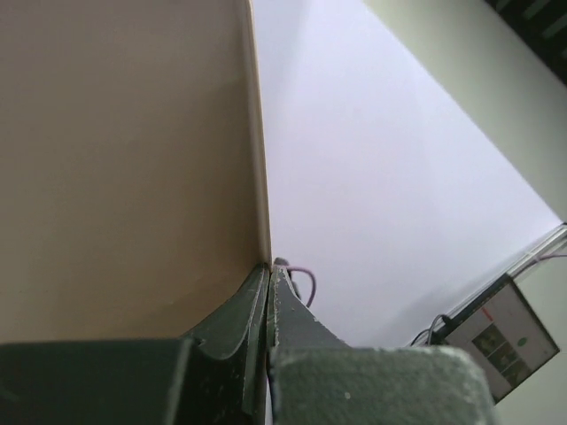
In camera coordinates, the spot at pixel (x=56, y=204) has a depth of 0.159 m.
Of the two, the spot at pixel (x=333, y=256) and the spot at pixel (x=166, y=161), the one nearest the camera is the spot at pixel (x=166, y=161).
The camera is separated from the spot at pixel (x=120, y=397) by 0.030 m.
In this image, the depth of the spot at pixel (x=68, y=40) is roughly 0.157 m.
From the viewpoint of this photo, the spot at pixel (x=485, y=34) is 1.883 m away.
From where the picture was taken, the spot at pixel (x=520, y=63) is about 1.878 m away.
